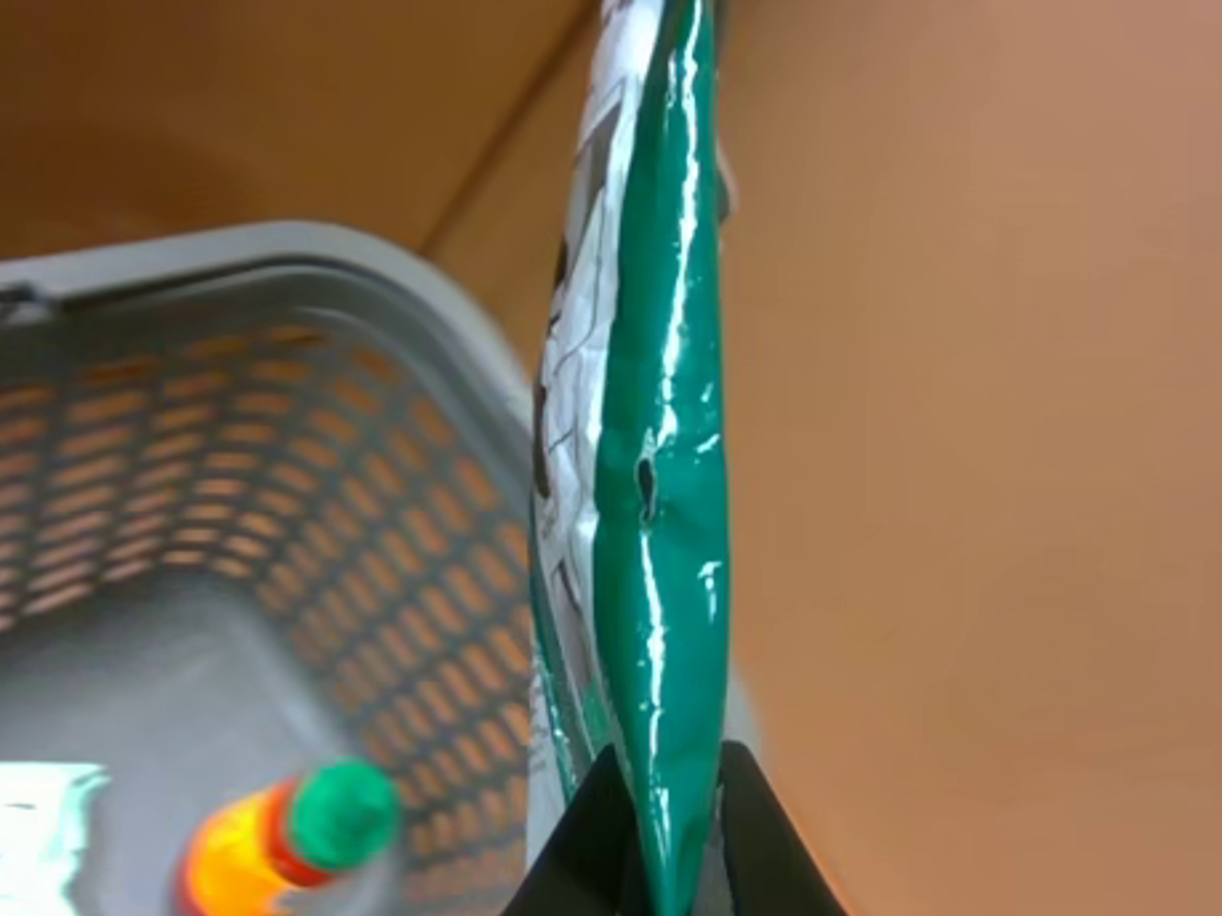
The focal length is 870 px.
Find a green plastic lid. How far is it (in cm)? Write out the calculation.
Position in the image: (342, 821)
Edges: (326, 767), (358, 863)
Size in pixels = sqrt((358 - 326)**2 + (863 - 767)**2) = 101 px
True size ~ 3.8 cm
Depth = focal length * true size / size in pixels = 870 * 3.8 / 101 = 32.7 cm
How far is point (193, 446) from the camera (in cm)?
38.4
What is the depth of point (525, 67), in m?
0.570
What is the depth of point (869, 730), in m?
0.687
